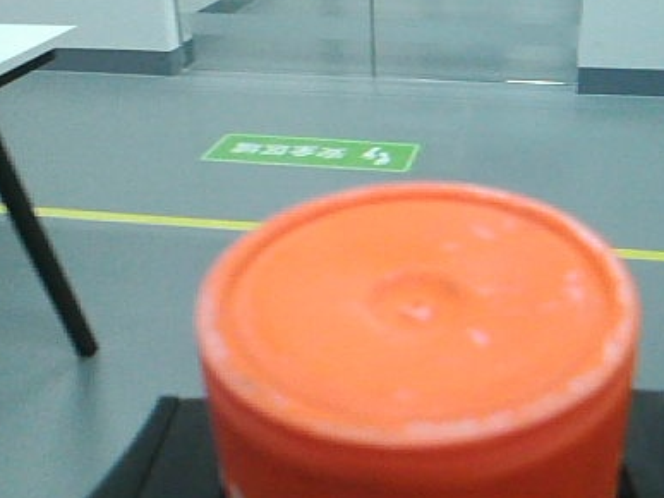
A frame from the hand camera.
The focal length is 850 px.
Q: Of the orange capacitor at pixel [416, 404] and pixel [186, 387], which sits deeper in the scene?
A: That would be pixel [186, 387].
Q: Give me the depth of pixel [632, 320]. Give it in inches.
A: The camera is 3.3 in from pixel [632, 320].
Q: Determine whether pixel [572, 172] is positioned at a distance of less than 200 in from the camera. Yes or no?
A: yes
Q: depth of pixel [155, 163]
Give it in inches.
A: I'd say 116.3 in.
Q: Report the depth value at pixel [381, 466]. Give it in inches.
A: 2.9 in from the camera.
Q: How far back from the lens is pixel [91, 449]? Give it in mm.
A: 1662 mm.
